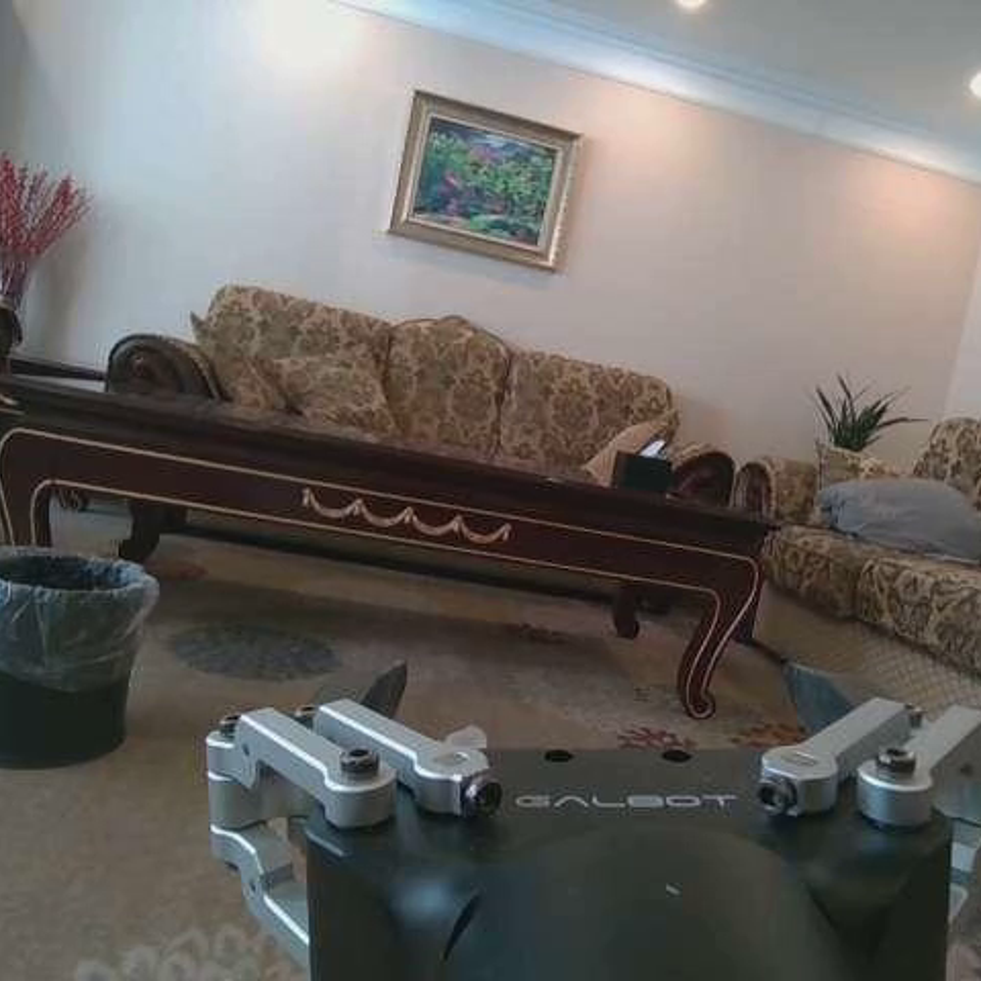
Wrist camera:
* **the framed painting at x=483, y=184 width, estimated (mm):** 769
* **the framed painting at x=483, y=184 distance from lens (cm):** 371.3
